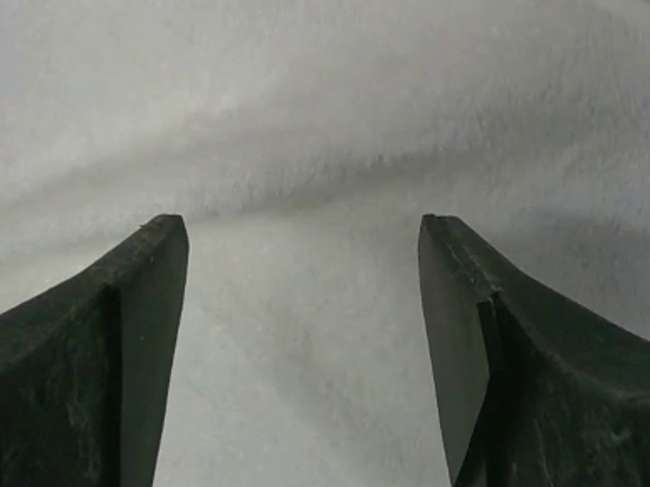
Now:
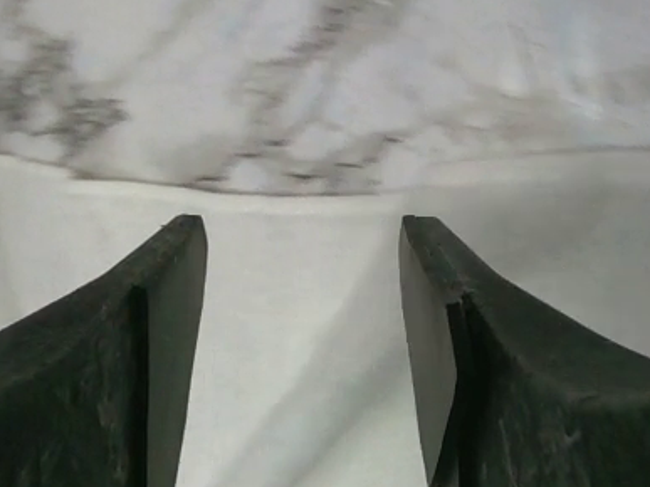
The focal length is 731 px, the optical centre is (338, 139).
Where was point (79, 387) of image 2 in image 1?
on the gripper
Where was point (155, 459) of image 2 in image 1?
on the gripper
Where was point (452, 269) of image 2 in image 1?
on the gripper
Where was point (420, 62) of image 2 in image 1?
out of view
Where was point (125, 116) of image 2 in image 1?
out of view
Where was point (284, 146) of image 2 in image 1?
out of view
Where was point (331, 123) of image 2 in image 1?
out of view
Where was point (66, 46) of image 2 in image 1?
out of view
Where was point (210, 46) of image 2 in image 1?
out of view
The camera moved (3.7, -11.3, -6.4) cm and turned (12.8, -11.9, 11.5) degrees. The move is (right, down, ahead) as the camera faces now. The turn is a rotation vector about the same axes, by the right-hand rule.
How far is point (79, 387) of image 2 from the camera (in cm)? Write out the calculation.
In image 1: it moves with the camera, so can't triangulate
Depth by eye ≈ 7.2 cm
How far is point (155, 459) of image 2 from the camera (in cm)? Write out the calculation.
In image 1: it moves with the camera, so can't triangulate
Depth by eye ≈ 10.2 cm
